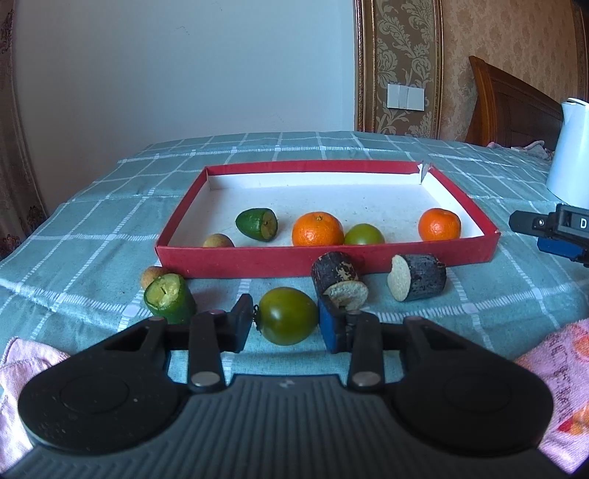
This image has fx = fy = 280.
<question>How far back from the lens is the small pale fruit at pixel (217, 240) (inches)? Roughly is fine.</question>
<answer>9 inches</answer>
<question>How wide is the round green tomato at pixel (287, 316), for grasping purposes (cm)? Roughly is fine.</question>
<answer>3 centimetres</answer>
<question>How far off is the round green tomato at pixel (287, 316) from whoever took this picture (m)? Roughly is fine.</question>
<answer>0.13 metres</answer>
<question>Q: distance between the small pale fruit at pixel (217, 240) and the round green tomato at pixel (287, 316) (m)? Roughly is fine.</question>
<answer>0.11 metres</answer>
